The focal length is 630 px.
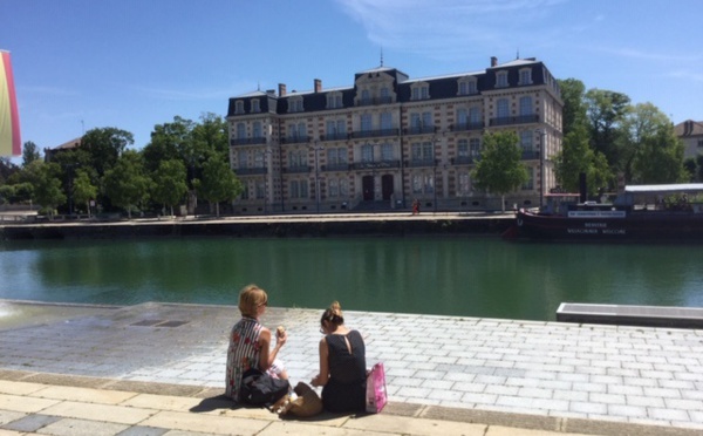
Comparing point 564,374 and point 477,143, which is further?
point 477,143

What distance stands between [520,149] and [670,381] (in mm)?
40756

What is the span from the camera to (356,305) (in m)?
17.9

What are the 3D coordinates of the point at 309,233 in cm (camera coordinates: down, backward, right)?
(109, -4366, -287)

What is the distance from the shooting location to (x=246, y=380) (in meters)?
5.84

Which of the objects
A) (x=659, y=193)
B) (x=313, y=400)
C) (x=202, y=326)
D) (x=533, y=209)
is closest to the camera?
(x=313, y=400)

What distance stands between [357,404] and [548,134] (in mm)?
49940

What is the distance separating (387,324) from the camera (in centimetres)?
1063

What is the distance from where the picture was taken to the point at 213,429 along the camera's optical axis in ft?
16.7

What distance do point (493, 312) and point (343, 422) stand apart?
1143 centimetres

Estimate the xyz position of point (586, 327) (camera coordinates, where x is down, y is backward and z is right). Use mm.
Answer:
(1699, -9797, 3644)

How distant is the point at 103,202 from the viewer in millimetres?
70562

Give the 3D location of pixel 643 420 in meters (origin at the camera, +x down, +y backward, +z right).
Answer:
(1.85, -5.78, 2.67)

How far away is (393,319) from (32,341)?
5.87 meters

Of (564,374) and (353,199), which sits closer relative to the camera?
(564,374)

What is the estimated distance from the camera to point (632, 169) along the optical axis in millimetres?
57781

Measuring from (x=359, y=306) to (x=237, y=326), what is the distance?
1183 centimetres

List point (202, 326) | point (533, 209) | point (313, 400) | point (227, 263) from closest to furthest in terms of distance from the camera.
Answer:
point (313, 400), point (202, 326), point (227, 263), point (533, 209)

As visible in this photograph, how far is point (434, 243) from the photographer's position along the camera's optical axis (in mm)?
37500

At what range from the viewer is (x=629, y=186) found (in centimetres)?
3850

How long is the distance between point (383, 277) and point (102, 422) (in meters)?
19.7

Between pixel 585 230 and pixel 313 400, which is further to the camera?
pixel 585 230

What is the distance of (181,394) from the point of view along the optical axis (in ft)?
20.6
